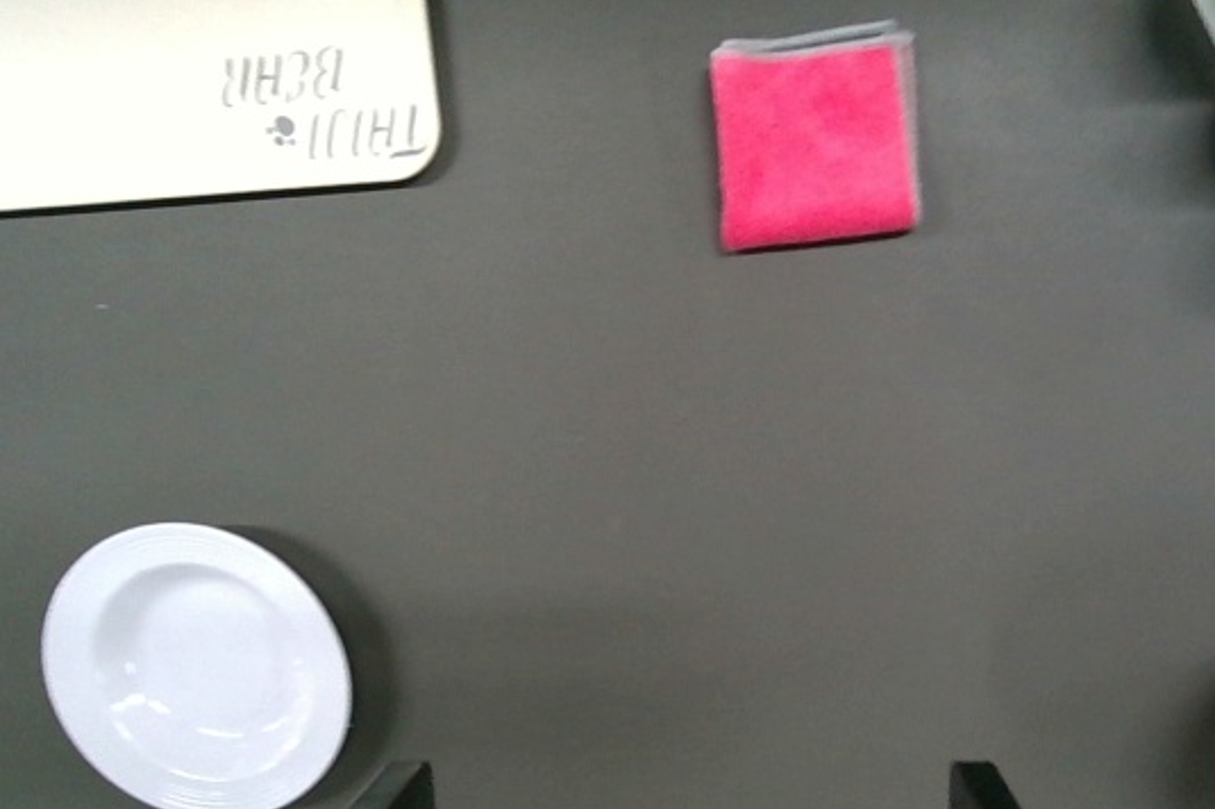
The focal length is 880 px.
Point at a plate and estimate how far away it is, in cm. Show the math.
Position in the image: (198, 685)
Edges: (81, 557), (310, 787)
Apparent size = √((310 − 81)² + (787 − 557)²) = 325 px
Real size ≈ 22.3 cm
Distance from the camera = focal length × real size / apparent size = 880 × 22.3 / 325 = 60.4 cm
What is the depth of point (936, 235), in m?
0.551
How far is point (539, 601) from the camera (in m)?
0.614
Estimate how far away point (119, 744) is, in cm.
62.7
